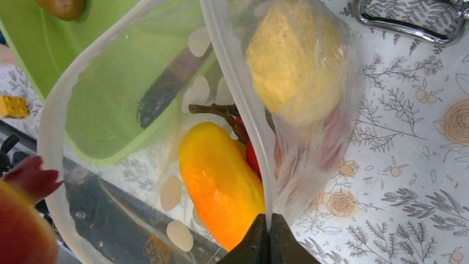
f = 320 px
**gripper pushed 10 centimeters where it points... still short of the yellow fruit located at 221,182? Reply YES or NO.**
NO

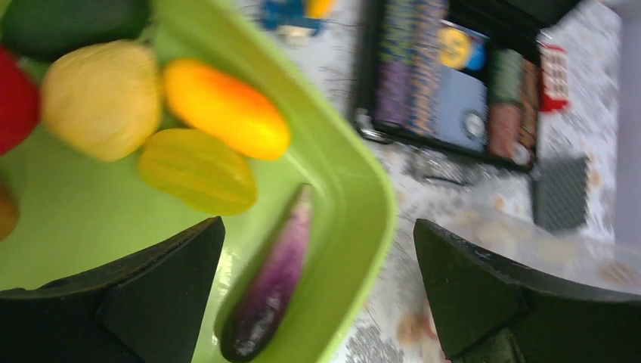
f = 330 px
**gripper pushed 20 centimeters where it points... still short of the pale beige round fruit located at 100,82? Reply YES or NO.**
NO

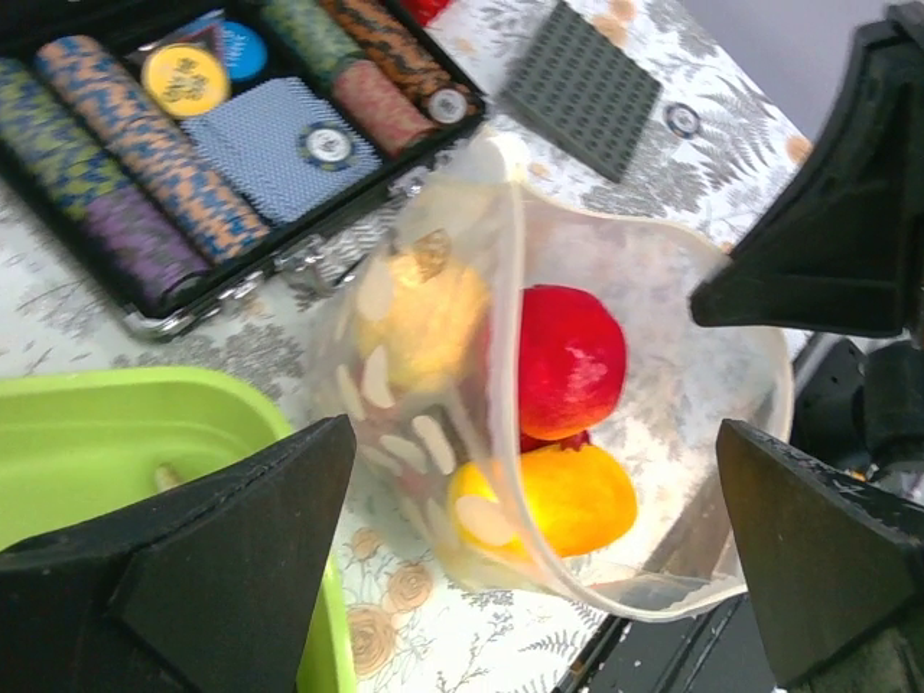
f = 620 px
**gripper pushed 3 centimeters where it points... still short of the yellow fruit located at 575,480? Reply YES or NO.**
YES

